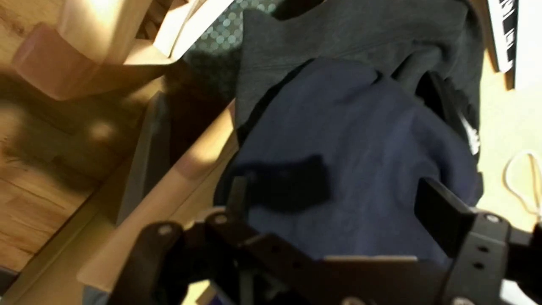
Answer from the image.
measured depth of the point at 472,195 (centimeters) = 28
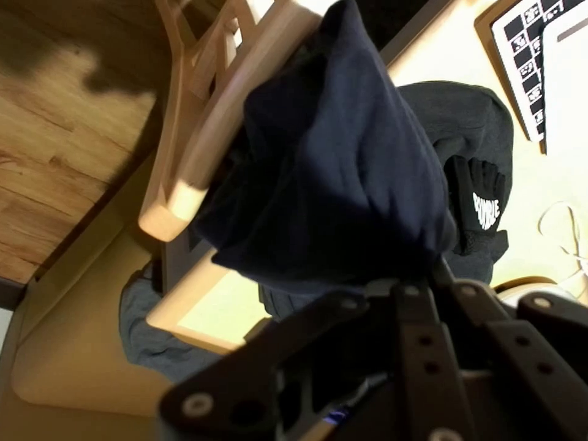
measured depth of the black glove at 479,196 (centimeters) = 55
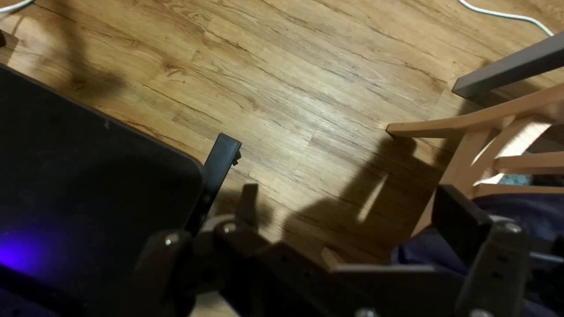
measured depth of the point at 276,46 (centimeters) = 104
